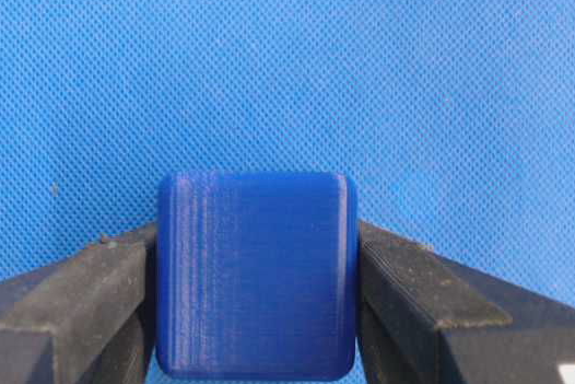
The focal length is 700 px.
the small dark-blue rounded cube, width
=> approx. 38 mm
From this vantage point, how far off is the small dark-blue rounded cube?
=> approx. 130 mm
